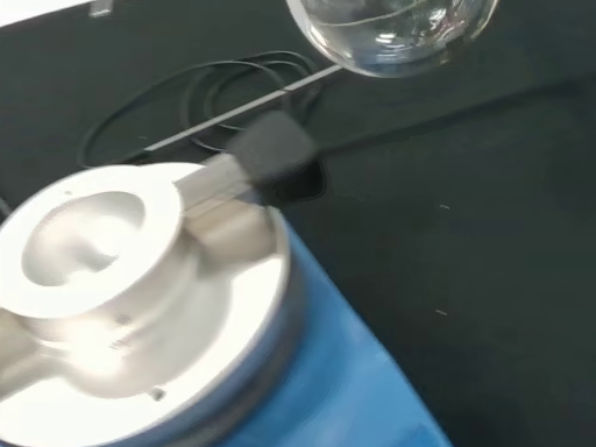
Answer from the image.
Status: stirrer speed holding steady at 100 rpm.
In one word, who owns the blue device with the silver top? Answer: Unknown
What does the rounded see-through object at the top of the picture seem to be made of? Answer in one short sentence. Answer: It seems to be made of clear glass.
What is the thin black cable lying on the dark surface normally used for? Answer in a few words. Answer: Carrying power or signals
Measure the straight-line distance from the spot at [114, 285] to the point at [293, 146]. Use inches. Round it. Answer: 3 inches
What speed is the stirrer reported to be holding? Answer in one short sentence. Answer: The stirrer is holding at 100 rpm.
